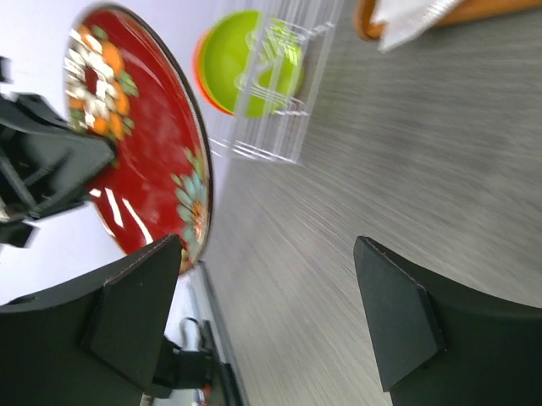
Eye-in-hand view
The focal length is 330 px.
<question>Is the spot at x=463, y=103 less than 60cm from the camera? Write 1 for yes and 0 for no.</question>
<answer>1</answer>
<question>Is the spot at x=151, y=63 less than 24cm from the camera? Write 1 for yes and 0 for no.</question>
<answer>1</answer>
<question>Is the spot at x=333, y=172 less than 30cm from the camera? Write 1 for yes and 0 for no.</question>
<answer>0</answer>
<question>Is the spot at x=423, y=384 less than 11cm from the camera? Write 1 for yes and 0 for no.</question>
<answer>1</answer>
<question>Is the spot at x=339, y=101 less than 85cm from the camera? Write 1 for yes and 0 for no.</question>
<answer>1</answer>
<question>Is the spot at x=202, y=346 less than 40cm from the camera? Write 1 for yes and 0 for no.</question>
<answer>0</answer>
